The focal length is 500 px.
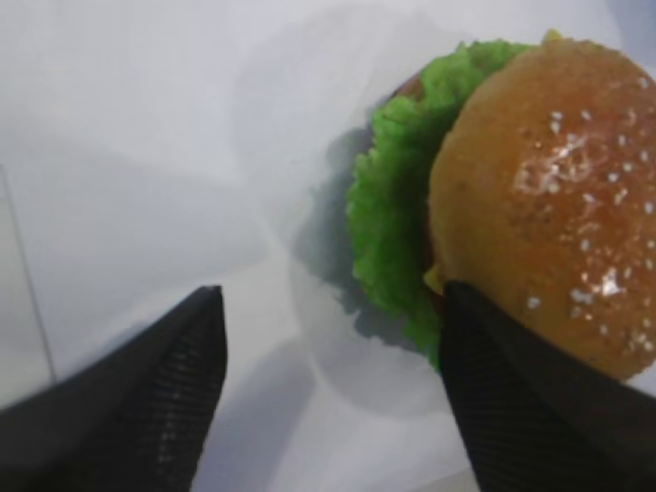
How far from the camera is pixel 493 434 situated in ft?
0.297

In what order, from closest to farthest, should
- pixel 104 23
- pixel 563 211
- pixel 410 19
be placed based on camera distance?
pixel 563 211 < pixel 104 23 < pixel 410 19

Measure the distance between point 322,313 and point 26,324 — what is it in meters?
0.081

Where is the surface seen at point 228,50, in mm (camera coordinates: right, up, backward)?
(-29, 49, -144)

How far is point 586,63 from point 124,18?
0.116m

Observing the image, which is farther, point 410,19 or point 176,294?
point 410,19

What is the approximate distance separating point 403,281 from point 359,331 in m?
0.029

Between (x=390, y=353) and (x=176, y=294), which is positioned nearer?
(x=176, y=294)

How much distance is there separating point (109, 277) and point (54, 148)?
1.39 inches

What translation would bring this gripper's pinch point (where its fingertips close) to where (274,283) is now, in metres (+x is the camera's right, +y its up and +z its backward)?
(-0.018, 0.009, -0.032)

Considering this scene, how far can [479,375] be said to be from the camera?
0.097 m

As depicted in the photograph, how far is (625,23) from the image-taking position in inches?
8.81

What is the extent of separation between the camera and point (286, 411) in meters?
0.156

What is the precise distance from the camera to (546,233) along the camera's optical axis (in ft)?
0.355

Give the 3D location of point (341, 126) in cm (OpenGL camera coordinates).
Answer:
(0.4, 3.1, -16.1)

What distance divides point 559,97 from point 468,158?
0.079ft

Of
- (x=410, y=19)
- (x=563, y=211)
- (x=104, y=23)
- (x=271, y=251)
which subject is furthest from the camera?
(x=410, y=19)

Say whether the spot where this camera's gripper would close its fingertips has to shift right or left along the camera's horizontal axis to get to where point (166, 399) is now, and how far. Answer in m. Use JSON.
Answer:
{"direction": "left", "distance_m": 0.028}

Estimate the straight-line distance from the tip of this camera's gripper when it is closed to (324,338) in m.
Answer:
0.041

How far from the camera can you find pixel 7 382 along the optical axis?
124 millimetres

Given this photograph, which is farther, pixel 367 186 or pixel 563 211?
pixel 367 186

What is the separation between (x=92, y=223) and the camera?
0.131 metres

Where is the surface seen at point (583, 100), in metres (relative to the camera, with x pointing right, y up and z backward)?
(0.057, 0.027, -0.114)

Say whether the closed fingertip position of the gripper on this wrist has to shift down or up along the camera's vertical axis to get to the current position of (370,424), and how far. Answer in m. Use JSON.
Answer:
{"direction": "down", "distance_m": 0.040}

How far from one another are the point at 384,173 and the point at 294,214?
3.0 centimetres

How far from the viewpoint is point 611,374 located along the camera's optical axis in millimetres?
116

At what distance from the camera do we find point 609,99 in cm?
11.6
